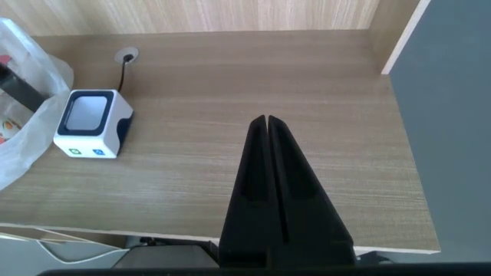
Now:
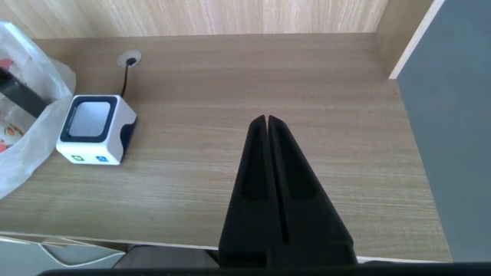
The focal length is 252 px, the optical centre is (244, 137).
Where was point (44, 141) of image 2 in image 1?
[42, 134]
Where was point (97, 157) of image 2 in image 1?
[93, 150]
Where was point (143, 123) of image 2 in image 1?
[140, 117]
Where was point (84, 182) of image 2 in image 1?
[81, 175]
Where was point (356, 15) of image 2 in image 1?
[349, 12]
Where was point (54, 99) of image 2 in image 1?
[52, 94]
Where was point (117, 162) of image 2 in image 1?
[114, 156]
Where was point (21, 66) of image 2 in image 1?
[20, 62]
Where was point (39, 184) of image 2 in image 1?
[37, 177]
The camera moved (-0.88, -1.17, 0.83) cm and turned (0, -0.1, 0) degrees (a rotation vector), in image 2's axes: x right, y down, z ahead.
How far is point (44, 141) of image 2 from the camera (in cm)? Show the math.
In image 1: (42, 134)
Lens distortion: small
With the camera's turn undone = (42, 134) rotated by (0, 0.1, 0) degrees = (43, 134)
Parallax in y = 134 - 141 = -7 px, too small to triangulate
Depth by eye ≈ 43.7 cm
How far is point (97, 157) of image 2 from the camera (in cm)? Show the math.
In image 1: (93, 150)
Lens distortion: small
With the camera's turn undone = (93, 150) rotated by (0, 0.1, 0) degrees = (94, 150)
Parallax in y = 150 - 157 = -7 px, too small to triangulate
Depth by eye ≈ 42.4 cm
